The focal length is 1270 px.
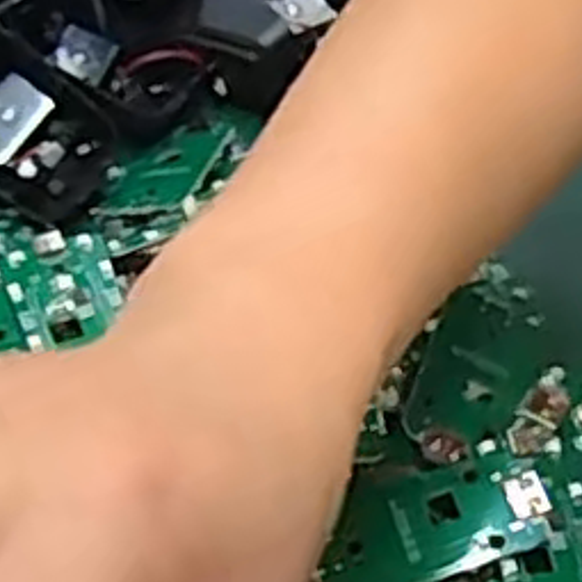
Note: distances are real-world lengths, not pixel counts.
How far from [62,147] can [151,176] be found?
0.108 ft

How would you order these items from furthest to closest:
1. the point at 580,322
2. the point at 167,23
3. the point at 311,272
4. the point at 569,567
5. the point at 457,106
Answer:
the point at 167,23 > the point at 580,322 > the point at 569,567 > the point at 457,106 > the point at 311,272

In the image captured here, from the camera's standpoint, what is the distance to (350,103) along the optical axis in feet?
0.912

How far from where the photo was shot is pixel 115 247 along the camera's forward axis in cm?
41.5

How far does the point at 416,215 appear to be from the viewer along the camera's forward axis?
259 mm

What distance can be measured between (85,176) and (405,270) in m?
0.217

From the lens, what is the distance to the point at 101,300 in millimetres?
392

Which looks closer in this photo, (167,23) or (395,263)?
(395,263)

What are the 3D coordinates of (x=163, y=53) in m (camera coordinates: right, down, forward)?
(-0.046, -0.086, 0.470)

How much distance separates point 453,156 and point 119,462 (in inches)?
4.99

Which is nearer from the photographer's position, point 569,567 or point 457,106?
point 457,106

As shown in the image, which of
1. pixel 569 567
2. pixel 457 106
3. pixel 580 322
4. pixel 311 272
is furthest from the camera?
pixel 580 322

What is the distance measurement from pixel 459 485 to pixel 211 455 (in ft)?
0.546

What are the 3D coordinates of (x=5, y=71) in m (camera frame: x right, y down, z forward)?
(-0.097, -0.075, 0.447)

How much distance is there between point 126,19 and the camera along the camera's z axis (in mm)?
480

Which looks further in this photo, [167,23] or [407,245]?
[167,23]

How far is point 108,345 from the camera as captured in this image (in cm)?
21.6

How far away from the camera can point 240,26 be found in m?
0.481

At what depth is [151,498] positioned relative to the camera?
0.169m

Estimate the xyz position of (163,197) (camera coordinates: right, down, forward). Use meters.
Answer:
(-0.042, -0.031, 0.429)

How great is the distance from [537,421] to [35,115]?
20.6 centimetres

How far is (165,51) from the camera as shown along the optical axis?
47.0cm

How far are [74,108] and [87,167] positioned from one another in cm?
2.1
